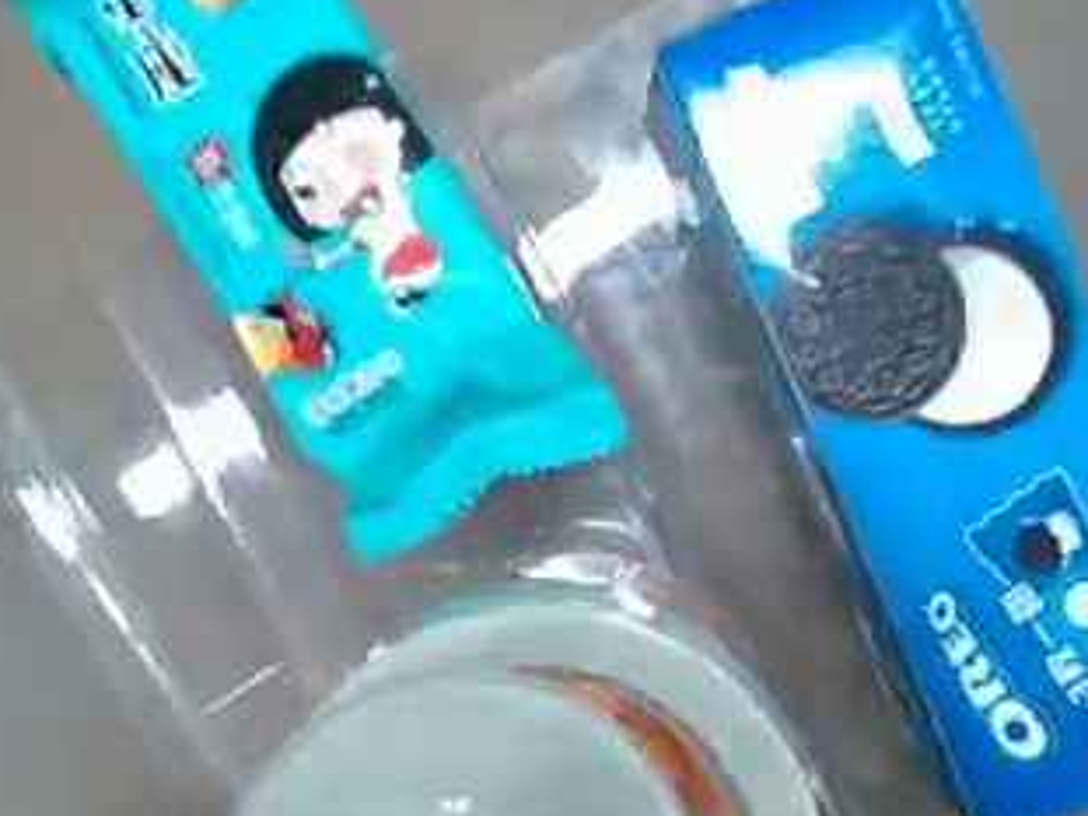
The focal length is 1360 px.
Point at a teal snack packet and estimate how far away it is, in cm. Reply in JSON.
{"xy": [204, 29], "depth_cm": 23.0}
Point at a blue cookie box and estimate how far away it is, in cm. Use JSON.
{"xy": [1075, 670], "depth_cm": 26.9}
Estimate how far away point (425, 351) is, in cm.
23.1
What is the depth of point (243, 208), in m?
0.231
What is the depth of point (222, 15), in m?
0.230
